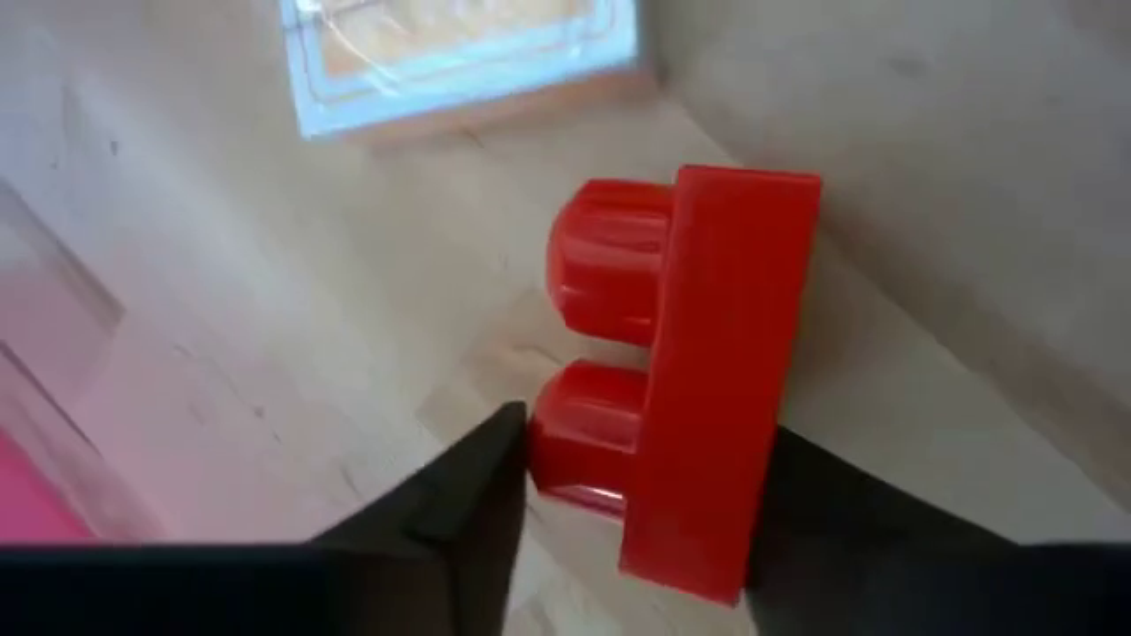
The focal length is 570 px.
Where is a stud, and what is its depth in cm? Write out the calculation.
Pixel: (564, 454)
Opposite edges: (571, 501), (598, 364)
Span in pixels = sqrt((598 - 571)**2 + (501 - 364)**2) = 140 px
Real span ~ 2.3 cm
Distance = focal length * real span / span in pixels = 570 * 2.3 / 140 = 9.4 cm
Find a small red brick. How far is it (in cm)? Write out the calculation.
Pixel: (688, 370)
Opposite edges: (620, 569), (694, 166)
Span in pixels = sqrt((694 - 620)**2 + (569 - 166)**2) = 410 px
Real span ~ 5.9 cm
Distance = focal length * real span / span in pixels = 570 * 5.9 / 410 = 8.2 cm
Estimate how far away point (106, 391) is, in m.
0.162
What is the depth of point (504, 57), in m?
0.095
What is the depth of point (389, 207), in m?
0.126
